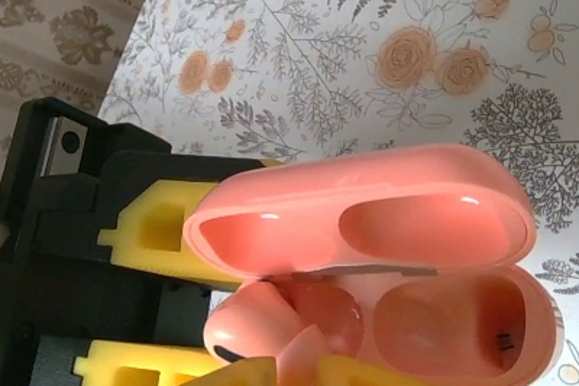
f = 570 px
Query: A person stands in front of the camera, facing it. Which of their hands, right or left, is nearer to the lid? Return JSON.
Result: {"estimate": "left"}
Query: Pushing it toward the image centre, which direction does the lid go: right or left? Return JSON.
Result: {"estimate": "left"}
